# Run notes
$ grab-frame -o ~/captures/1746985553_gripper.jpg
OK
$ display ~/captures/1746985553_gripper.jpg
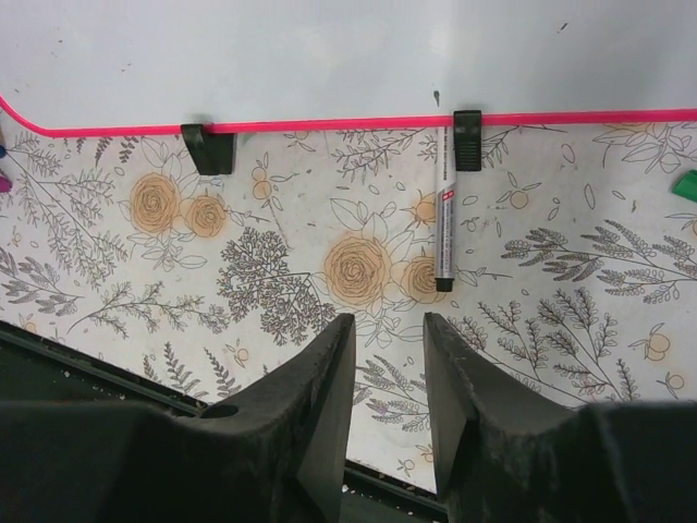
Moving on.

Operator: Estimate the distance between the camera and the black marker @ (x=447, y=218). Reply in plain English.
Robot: The z-distance from the camera to the black marker @ (x=447, y=218) is 0.245 m.
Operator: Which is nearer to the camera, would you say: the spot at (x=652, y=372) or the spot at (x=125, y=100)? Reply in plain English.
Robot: The nearer to the camera, of the spot at (x=652, y=372) and the spot at (x=125, y=100), is the spot at (x=652, y=372).
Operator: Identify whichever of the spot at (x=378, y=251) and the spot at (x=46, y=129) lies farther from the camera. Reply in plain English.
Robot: Comparing how far the spot at (x=378, y=251) and the spot at (x=46, y=129) are from the camera, the farther is the spot at (x=46, y=129).
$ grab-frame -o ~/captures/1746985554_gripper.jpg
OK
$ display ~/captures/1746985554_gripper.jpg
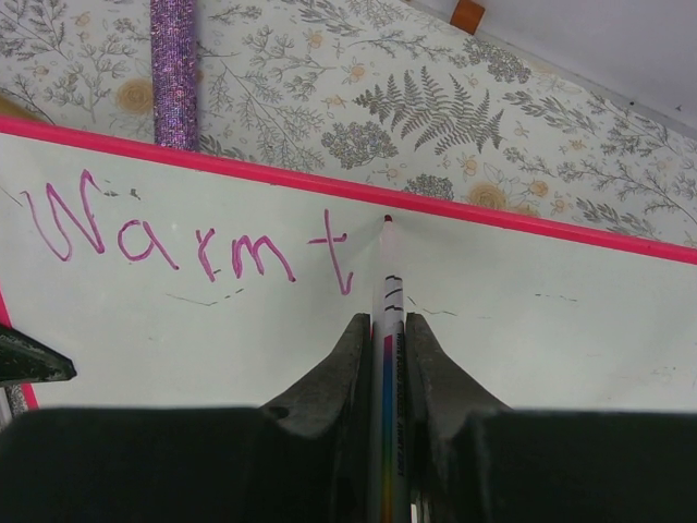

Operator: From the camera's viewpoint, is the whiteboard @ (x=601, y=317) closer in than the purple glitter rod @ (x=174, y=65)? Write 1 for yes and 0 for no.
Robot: 1
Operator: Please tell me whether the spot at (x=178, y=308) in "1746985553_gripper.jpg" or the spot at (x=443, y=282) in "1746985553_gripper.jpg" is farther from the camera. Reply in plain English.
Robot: Between the spot at (x=178, y=308) in "1746985553_gripper.jpg" and the spot at (x=443, y=282) in "1746985553_gripper.jpg", the one lying at greater depth is the spot at (x=178, y=308) in "1746985553_gripper.jpg".
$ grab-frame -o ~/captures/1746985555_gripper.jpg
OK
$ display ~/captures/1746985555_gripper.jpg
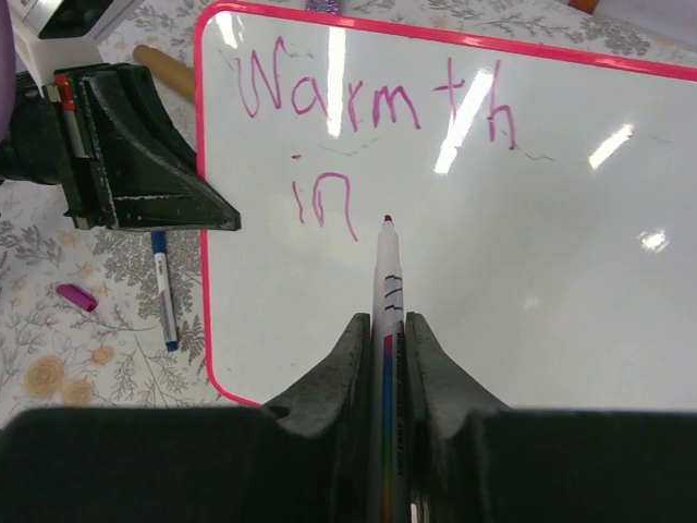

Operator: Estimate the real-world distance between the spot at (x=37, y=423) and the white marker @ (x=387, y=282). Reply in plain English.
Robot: As the crow flies, the spot at (x=37, y=423) to the white marker @ (x=387, y=282) is 0.120 m.
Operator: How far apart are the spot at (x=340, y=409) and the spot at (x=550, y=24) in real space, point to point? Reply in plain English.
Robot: The straight-line distance between the spot at (x=340, y=409) and the spot at (x=550, y=24) is 0.590 m.
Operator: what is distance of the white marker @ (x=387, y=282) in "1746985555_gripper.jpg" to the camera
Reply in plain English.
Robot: The white marker @ (x=387, y=282) in "1746985555_gripper.jpg" appears at a camera distance of 0.150 m.
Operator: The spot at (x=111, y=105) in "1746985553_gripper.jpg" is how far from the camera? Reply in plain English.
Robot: Looking through the camera, the spot at (x=111, y=105) in "1746985553_gripper.jpg" is about 0.287 m away.
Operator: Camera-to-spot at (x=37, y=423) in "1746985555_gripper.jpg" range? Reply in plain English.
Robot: The camera sees the spot at (x=37, y=423) in "1746985555_gripper.jpg" at a depth of 0.035 m.
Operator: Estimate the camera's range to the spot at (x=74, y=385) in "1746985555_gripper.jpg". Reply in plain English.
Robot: In camera coordinates, the spot at (x=74, y=385) in "1746985555_gripper.jpg" has a depth of 0.455 m.
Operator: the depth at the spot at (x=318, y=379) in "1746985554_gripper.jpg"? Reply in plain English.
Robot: Relative to the camera, the spot at (x=318, y=379) in "1746985554_gripper.jpg" sits at a depth of 0.091 m.
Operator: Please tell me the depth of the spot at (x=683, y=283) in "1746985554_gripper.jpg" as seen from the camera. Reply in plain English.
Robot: The estimated depth of the spot at (x=683, y=283) in "1746985554_gripper.jpg" from the camera is 0.191 m.
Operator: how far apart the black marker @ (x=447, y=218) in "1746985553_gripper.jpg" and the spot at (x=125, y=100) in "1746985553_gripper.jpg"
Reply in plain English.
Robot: The 3D distance between the black marker @ (x=447, y=218) in "1746985553_gripper.jpg" and the spot at (x=125, y=100) in "1746985553_gripper.jpg" comes to 0.196 m.
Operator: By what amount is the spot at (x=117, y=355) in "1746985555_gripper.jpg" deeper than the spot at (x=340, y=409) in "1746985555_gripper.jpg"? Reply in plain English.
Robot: The distance from the camera to the spot at (x=117, y=355) in "1746985555_gripper.jpg" exceeds that to the spot at (x=340, y=409) in "1746985555_gripper.jpg" by 0.384 m.
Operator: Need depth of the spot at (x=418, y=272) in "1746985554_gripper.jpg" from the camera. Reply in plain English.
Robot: The camera depth at the spot at (x=418, y=272) in "1746985554_gripper.jpg" is 0.202 m.
